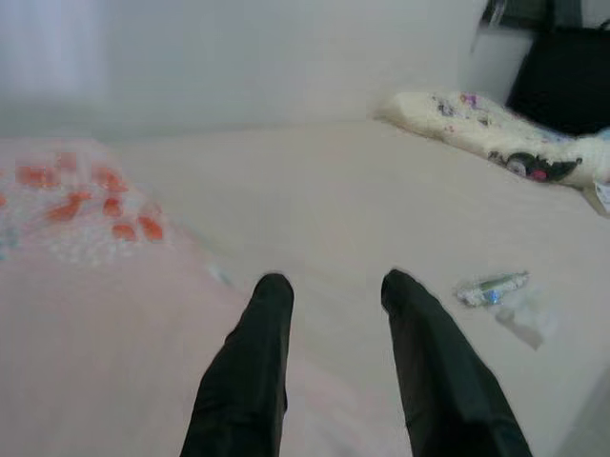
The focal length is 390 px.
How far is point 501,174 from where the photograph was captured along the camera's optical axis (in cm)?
100.8

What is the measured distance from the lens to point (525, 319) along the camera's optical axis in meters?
0.531

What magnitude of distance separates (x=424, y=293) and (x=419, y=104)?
1.290 metres

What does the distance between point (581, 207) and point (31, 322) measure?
1.082 m

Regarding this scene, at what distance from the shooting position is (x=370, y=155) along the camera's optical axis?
3.142ft

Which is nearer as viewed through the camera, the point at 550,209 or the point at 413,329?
the point at 413,329

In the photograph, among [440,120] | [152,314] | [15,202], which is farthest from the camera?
[440,120]

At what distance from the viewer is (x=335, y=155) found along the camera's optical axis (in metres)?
0.918

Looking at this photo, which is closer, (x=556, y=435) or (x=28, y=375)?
(x=28, y=375)

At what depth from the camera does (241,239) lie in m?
0.582

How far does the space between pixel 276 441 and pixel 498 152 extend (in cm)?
116.5

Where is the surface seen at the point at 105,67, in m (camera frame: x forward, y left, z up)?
(0.740, 0.389, 0.307)

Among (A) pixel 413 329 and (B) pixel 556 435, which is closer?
(A) pixel 413 329

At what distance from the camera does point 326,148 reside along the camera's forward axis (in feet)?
3.123

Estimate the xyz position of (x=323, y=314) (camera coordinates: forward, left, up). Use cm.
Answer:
(48.1, -2.0, -10.9)

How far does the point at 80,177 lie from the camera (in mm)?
382

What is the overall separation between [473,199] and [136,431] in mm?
811

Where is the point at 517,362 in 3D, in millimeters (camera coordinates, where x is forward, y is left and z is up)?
(469, -256, -166)

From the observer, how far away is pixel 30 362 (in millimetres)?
210

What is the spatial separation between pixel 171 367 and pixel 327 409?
0.670 ft

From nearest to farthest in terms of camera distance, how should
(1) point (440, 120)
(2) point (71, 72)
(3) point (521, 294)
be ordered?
1. (3) point (521, 294)
2. (2) point (71, 72)
3. (1) point (440, 120)

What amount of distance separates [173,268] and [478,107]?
152.0cm

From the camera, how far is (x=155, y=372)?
21.7cm
